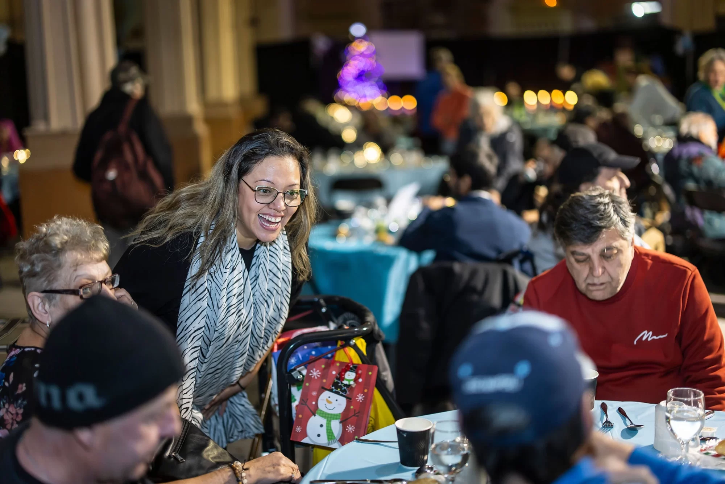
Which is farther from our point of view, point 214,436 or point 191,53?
point 191,53

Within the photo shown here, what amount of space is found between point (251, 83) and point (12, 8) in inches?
210

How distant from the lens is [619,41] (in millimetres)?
14062

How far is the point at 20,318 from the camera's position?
2.20 m

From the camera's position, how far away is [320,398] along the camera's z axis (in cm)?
205

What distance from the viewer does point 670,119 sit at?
27.2ft

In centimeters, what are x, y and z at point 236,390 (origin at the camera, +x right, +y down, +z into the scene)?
(-42, 50, 234)

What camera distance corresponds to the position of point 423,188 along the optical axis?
7113mm

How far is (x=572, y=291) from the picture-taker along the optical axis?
7.25ft

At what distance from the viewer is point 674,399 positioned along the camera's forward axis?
1.58m

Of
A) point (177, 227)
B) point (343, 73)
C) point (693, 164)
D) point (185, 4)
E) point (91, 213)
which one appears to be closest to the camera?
point (177, 227)

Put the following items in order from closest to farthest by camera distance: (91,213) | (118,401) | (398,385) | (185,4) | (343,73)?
1. (118,401)
2. (398,385)
3. (91,213)
4. (185,4)
5. (343,73)

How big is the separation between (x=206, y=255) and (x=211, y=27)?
30.8ft

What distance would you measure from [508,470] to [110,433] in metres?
0.58

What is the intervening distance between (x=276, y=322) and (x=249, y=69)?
1195 centimetres

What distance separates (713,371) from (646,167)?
3.50 metres

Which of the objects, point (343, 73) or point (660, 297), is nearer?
point (660, 297)

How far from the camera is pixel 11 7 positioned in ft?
28.7

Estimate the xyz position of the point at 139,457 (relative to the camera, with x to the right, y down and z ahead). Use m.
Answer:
(-0.34, 0.33, 1.05)

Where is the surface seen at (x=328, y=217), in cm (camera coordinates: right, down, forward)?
(-27, -19, 551)

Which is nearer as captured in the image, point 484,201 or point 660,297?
point 660,297

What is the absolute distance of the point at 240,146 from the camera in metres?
2.07

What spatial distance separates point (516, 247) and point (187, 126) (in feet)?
20.7
